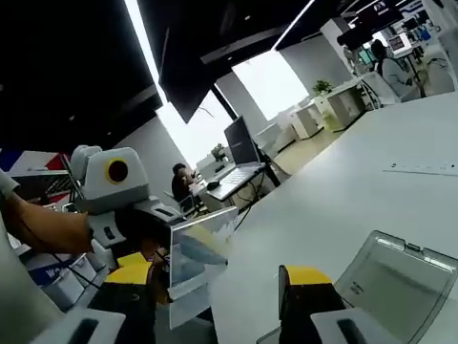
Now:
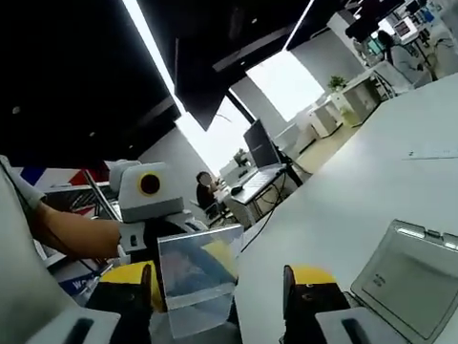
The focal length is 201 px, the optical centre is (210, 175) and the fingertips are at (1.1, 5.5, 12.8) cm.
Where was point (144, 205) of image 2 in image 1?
[112, 194]
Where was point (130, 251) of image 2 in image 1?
[109, 245]
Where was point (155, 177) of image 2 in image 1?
[123, 163]
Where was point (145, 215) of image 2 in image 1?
[113, 204]
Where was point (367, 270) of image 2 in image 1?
[345, 278]
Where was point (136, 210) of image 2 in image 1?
[104, 199]
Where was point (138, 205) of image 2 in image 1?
[106, 194]
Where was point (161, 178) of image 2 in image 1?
[129, 164]
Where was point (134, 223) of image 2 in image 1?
[102, 214]
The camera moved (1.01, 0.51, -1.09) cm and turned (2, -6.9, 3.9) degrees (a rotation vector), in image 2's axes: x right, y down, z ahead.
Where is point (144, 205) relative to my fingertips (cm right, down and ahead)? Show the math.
Match in image 1: (112, 194)
Lens distortion: small
With the camera's turn undone = (112, 194) rotated by (-2, 6.9, -3.9) degrees = (142, 206)
Disparity in x = 142 − 144 = -2 px, too small to triangulate
Depth by eye ≈ 21.5 cm
Right of the camera ≈ -7.3 cm
Down from the camera ≈ 3.4 cm
From the fingertips = (right, down, depth) − fingertips = (-7.3, 3.4, 21.5) − (1.1, 5.5, 12.8) = (-8.4, -2.1, 8.7) cm
Would closing now pinch that exact spot? no
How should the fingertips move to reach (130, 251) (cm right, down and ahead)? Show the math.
Match in image 1: (109, 245)
Lens distortion: too large to triangulate
Depth by eye ≈ 15.8 cm
Right of the camera ≈ -7.0 cm
Down from the camera ≈ 6.7 cm
From the fingertips = (right, down, depth) − fingertips = (-7.0, 6.7, 15.8) − (1.1, 5.5, 12.8) = (-8.1, 1.2, 3.0) cm
Would closing now pinch that exact spot? no
